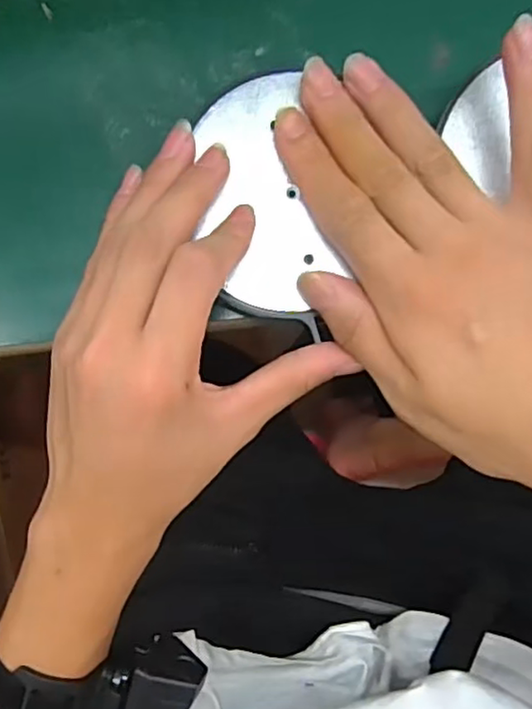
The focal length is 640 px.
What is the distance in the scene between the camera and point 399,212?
0.256m

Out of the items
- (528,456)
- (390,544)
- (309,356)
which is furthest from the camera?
(390,544)

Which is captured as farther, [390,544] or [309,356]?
[390,544]

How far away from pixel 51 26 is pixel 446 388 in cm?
22.1

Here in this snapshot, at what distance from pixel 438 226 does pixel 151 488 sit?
0.150 m

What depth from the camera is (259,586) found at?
1.423 feet

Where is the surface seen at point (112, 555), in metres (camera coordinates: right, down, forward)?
(-0.064, 0.085, 0.254)

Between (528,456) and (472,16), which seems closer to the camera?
(528,456)

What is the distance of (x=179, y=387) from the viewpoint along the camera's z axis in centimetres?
23.0

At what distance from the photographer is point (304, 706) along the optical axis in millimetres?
368

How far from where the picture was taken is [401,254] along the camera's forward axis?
24.9cm

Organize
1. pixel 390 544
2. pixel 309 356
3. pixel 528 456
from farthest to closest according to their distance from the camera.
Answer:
pixel 390 544 > pixel 309 356 > pixel 528 456

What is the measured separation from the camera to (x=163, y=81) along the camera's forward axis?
11.28 inches

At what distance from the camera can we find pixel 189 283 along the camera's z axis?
0.758 feet

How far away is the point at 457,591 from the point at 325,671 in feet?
0.375

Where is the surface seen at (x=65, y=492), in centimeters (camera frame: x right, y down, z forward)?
(-8.4, 5.9, 25.6)

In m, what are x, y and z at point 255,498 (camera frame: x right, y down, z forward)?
(-0.009, 0.105, 0.451)

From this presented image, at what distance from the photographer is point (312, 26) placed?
0.293m

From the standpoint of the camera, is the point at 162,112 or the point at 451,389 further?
the point at 162,112

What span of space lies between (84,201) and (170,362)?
100 mm

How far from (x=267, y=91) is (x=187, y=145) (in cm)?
4.1

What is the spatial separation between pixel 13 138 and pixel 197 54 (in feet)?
0.282

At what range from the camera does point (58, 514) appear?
0.258 m
